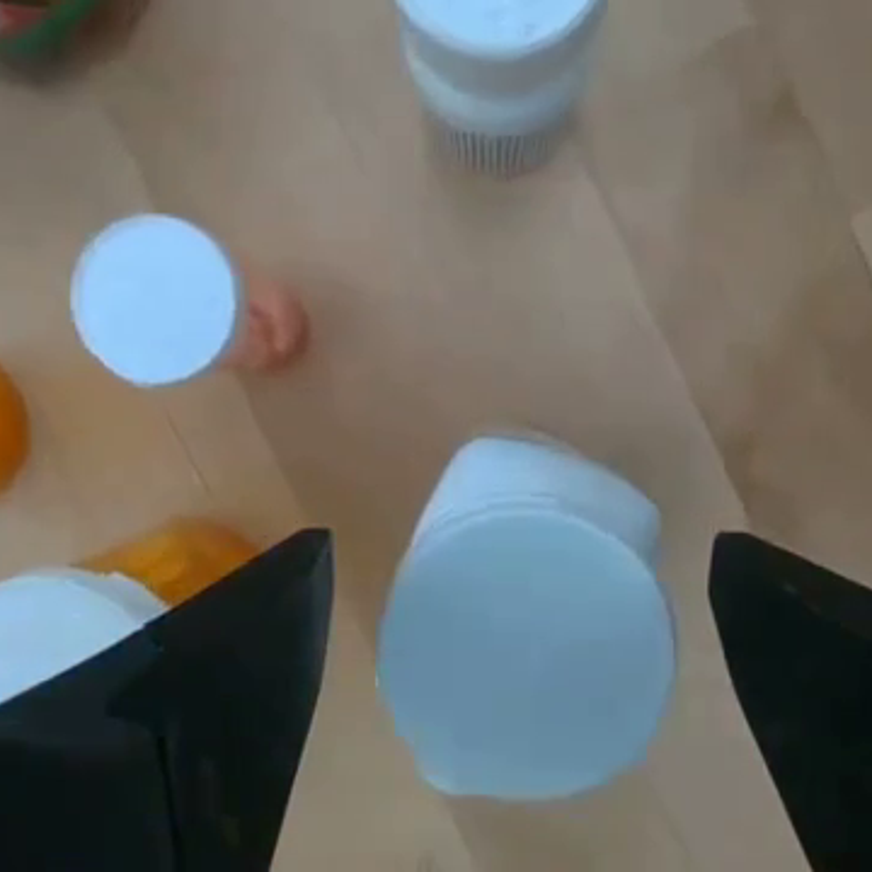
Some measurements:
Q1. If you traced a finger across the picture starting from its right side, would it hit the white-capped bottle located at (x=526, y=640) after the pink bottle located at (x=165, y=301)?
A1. No

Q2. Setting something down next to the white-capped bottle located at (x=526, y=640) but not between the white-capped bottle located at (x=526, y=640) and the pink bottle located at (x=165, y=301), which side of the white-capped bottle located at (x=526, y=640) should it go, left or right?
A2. Right

